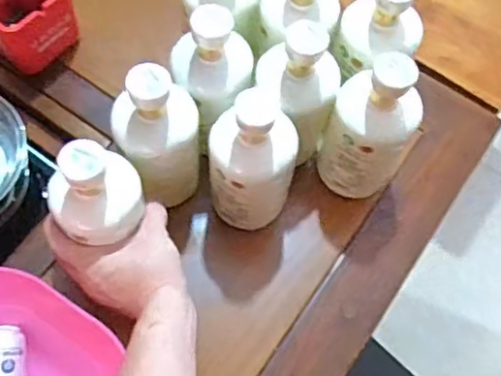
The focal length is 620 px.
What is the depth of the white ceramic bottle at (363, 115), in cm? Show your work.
Edges: (407, 54), (337, 194)
True size ≈ 15.7 cm
Apparent size = √((407 − 337)² + (194 − 54)²) = 157 px
Distance = focal length × true size ÷ apparent size = 620 × 15.7 ÷ 157 = 62.0 cm
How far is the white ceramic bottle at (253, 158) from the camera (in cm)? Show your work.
Edges: (253, 87), (253, 230)
True size ≈ 13.9 cm
Apparent size = 230 − 87 = 143 px
Distance = focal length × true size ÷ apparent size = 620 × 13.9 ÷ 143 = 60.3 cm
